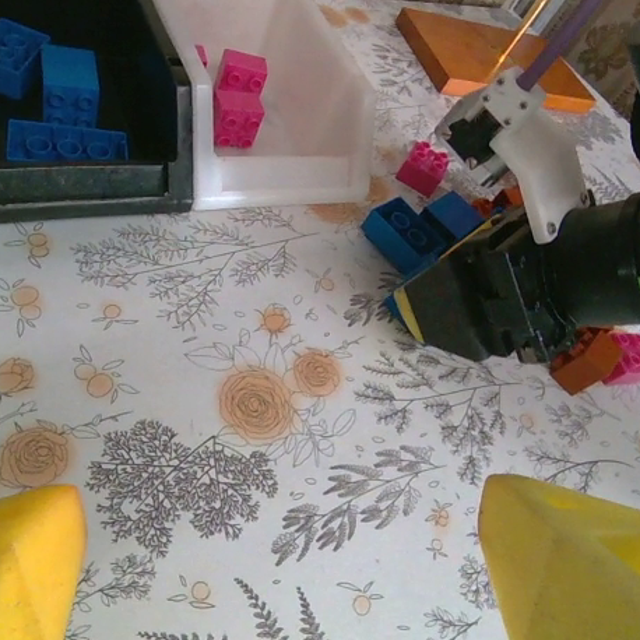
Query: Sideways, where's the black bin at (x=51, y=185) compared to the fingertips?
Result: Left 4.4 inches
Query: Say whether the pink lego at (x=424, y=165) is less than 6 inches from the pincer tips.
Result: No
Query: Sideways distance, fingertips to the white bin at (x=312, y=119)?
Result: Right 1.0 inches
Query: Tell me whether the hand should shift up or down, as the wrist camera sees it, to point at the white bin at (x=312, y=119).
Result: Up
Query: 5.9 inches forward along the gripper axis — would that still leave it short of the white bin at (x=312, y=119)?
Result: Yes
